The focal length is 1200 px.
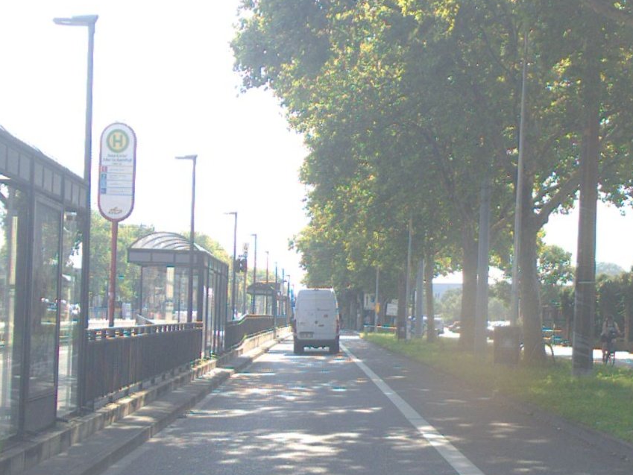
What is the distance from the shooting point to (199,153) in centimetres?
2817

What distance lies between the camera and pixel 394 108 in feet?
132

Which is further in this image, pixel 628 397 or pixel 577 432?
pixel 628 397

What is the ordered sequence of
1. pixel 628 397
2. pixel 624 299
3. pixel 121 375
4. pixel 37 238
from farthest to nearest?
pixel 624 299
pixel 628 397
pixel 121 375
pixel 37 238

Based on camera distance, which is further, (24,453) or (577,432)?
(577,432)

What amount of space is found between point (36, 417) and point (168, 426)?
4.96 m

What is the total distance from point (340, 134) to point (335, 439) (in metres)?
23.9

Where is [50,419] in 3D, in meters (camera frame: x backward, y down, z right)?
(-12.03, 1.73, -2.66)

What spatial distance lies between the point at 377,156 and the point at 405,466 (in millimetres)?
28945

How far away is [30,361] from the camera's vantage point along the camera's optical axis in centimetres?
1114

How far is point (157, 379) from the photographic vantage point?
20387 mm

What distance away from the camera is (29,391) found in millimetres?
11088

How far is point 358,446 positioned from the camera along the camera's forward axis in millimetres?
13777

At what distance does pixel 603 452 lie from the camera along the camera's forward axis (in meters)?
13.3

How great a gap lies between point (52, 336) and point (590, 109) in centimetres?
1870

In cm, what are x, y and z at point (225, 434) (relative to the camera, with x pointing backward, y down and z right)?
(-1502, 235, -114)

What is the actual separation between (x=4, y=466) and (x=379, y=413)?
9520 millimetres

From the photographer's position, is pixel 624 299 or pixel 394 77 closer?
pixel 394 77

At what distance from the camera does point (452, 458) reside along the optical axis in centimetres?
1258

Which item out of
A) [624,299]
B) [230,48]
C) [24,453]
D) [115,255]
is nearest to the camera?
[24,453]

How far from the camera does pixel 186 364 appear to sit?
2572 cm

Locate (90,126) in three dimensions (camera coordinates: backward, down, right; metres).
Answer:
(-14.97, -1.30, -2.77)

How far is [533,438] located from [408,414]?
3872 mm
